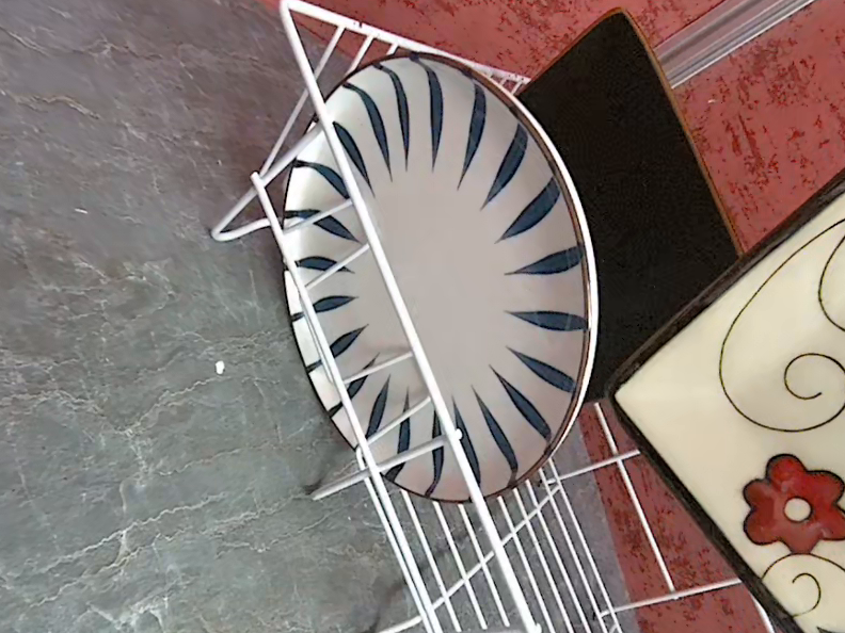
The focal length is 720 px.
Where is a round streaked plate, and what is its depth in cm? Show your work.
Pixel: (461, 175)
Edges: (441, 58), (441, 500)
Size in pixels = 500 - 58 = 442 px
Physical size ≈ 19.7 cm
Distance from the camera = focal length * physical size / size in pixels = 720 * 19.7 / 442 = 32.1 cm
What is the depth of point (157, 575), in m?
0.314
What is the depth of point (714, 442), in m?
0.347
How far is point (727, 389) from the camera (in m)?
0.341
